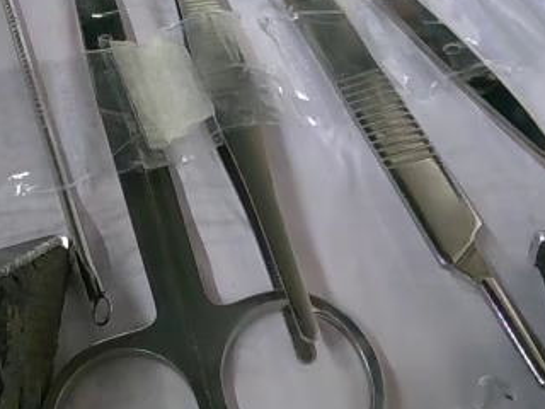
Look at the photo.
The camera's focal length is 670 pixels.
Prompt: Distance of the point at x=392, y=137 from the lens? In centimetres, please.
Response: Roughly 11.9 centimeters from the viewpoint.

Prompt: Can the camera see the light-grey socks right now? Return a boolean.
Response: false

Prompt: So how far is the point at x=200, y=58 from the point at x=217, y=174? In centimetres, please.
Response: About 2.7 centimeters.

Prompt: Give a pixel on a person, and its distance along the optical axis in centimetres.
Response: No person in view, so I can't say.

Prompt: Where in the image can you see any instruments?
Response: x=167, y=237

